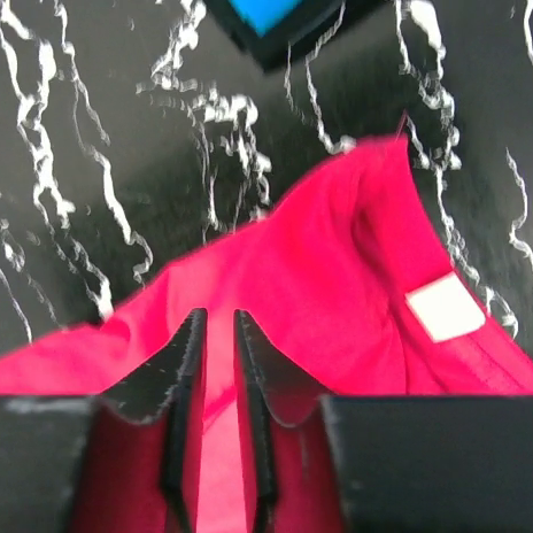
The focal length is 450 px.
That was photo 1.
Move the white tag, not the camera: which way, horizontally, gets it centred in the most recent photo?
Left.
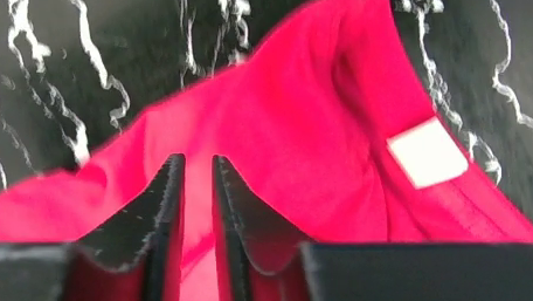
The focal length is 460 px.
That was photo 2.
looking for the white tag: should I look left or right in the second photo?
Right.
